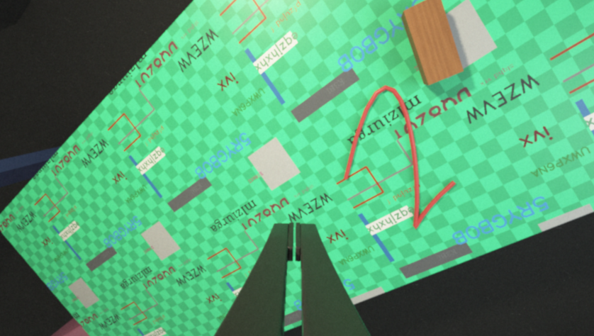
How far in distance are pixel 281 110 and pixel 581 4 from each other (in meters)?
0.381

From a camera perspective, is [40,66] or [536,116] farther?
[40,66]

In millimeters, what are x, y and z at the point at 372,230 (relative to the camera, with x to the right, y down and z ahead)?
(123, 102, 479)

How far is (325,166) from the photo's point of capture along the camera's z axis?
0.468m

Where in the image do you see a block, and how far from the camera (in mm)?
[432, 40], 344 mm

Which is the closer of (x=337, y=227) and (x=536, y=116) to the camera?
(x=536, y=116)

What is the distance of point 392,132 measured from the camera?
426 millimetres

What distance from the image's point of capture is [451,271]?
122.1 centimetres

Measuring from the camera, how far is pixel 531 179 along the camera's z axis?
15.62 inches

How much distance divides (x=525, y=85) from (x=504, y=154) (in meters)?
0.090

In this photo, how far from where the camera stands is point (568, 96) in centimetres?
36.0

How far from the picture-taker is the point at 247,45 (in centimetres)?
44.4

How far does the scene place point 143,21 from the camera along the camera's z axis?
1.253 m

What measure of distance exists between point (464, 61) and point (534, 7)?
88 millimetres

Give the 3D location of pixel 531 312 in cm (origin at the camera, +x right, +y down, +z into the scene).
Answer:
(94.6, 58.2, 118.3)

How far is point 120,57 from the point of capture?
133.1 centimetres

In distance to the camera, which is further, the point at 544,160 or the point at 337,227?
the point at 337,227

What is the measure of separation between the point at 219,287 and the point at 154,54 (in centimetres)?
45.3
